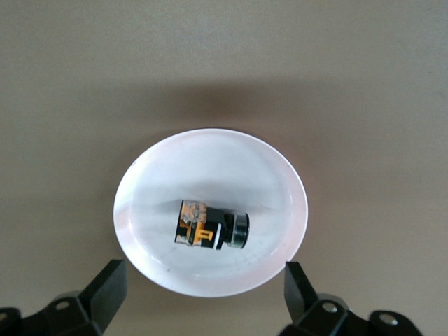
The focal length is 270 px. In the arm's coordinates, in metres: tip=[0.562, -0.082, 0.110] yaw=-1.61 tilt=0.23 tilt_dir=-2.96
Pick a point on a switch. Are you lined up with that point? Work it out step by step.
Switch: pixel (210, 226)
Going straight down, the gripper lands at: (207, 192)
Offset right in the image ~ 0.002 m
Offset up in the image ~ -0.018 m
Image right, in the arm's axes = (cos(yaw), sin(yaw)) = (cos(-1.61), sin(-1.61)) = (-0.039, -0.999)
Image up, in the arm's axes = (-sin(yaw), cos(yaw)) = (0.999, -0.039)
Move = offset right * image right + offset up * image up = 0.002 * (-0.039, -0.999) + (-0.018) * (0.999, -0.039) = (-0.018, -0.001) m
Target = tip + move = (0.562, -0.082) + (-0.018, -0.001) = (0.544, -0.083) m
Length of the move = sqrt((-0.018)**2 + (-0.001)**2) = 0.018 m
Lined up (within 0.02 m)? 0.018 < 0.02, so yes
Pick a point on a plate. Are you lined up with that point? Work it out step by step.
Plate: pixel (210, 157)
Going straight down, the gripper lands at: (207, 192)
Offset right in the image ~ 0.005 m
Offset up in the image ~ 0.036 m
Image right, in the arm's axes = (cos(yaw), sin(yaw)) = (cos(-1.61), sin(-1.61)) = (-0.039, -0.999)
Image up, in the arm's axes = (-sin(yaw), cos(yaw)) = (0.999, -0.039)
Move = offset right * image right + offset up * image up = 0.005 * (-0.039, -0.999) + 0.036 * (0.999, -0.039) = (0.036, -0.006) m
Target = tip + move = (0.562, -0.082) + (0.036, -0.006) = (0.598, -0.088) m
Length of the move = sqrt(0.036**2 + (-0.006)**2) = 0.036 m
Lined up (within 0.02 m)? 0.036 >= 0.02, so no
